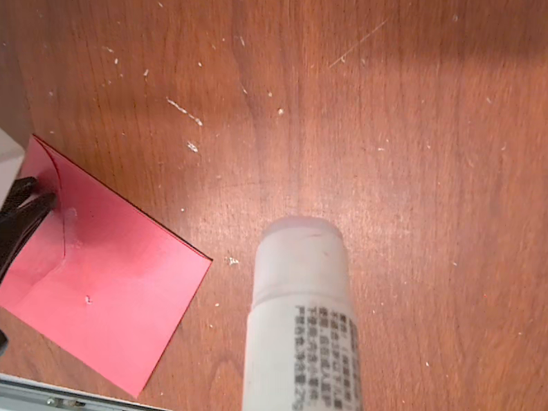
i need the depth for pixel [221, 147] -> 21.0 cm.
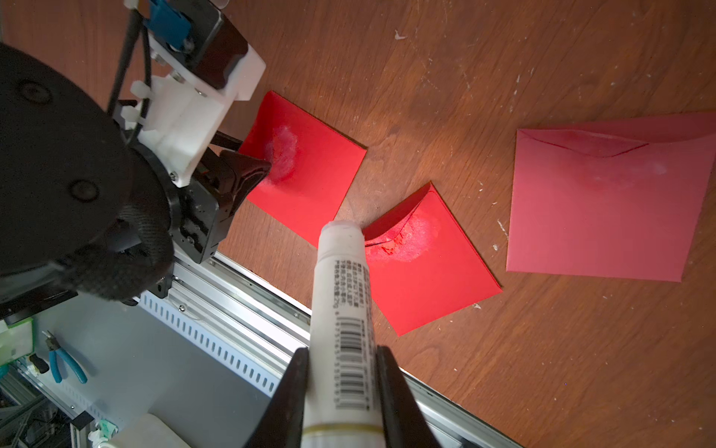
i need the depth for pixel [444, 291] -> 23.7 cm.
